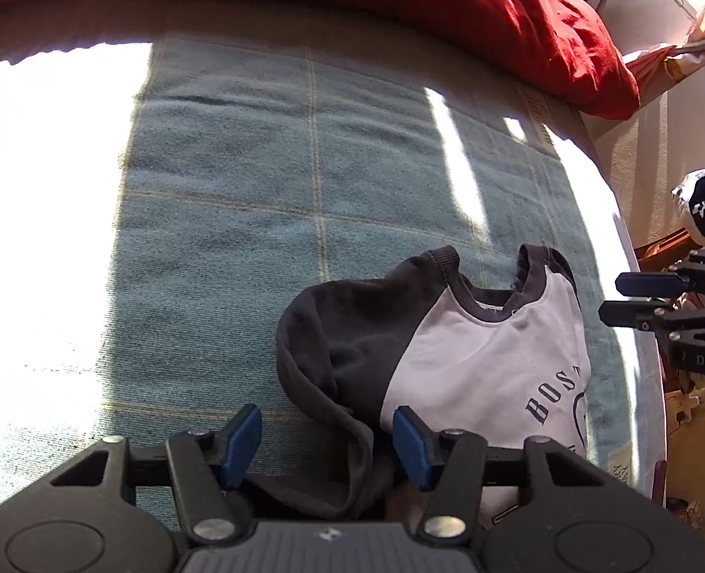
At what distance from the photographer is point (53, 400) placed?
0.596ft

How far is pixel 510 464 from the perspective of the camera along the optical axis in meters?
0.08

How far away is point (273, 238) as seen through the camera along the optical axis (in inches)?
11.13

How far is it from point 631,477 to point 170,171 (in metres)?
0.66

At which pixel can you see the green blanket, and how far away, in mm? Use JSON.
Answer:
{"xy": [229, 203], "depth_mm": 279}

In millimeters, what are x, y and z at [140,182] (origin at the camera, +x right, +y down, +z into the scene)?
(-157, -81, 254)

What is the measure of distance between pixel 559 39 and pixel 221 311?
722mm

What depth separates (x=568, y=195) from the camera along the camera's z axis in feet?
1.67

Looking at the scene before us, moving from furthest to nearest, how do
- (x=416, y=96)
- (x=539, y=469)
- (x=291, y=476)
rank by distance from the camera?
(x=416, y=96) → (x=291, y=476) → (x=539, y=469)

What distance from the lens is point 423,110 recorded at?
1.359 feet

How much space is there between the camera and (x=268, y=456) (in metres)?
0.23

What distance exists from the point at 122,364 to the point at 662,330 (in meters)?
0.35

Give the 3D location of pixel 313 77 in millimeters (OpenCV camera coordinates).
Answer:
(-38, -219, 364)

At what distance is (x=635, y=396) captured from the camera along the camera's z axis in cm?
44.9

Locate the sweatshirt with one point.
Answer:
[466,366]

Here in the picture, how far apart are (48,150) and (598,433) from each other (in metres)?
0.63

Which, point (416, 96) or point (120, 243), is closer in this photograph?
point (120, 243)

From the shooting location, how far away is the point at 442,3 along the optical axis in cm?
42.7

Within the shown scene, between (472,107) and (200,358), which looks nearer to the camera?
(200,358)
